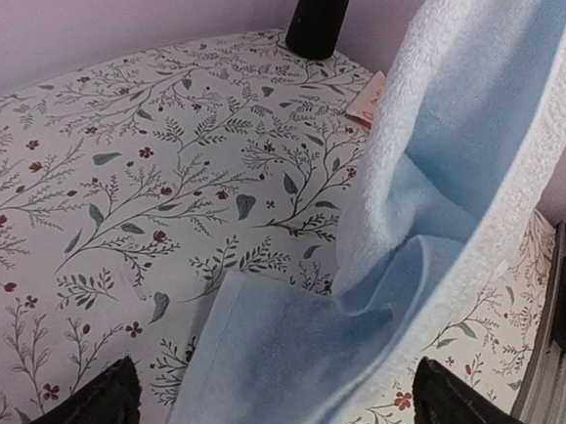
how far away is the spot at pixel (229, 387) from the camera in this shot
Answer in cm.

21.7 centimeters

Along the viewing direction, how far away is the spot at pixel (223, 32)? Answer in cm.

59.0 centimeters

how far is it the spot at pixel (349, 71) to the spot at pixel (229, 387)
Answer in cm.

57.4 centimeters

Depth reading at the spot at pixel (250, 242)? Answer in cm.

30.2 centimeters

How much distance separates the camera from the spot at pixel (348, 73)? Answer in cm.

58.7 centimeters

How far do you reckon the spot at pixel (223, 32) is from the spot at pixel (471, 308)? Answer in cm.

62.8 centimeters

Say which is nearer to the lens: the spot at pixel (471, 308) or the spot at pixel (349, 71).

the spot at pixel (471, 308)

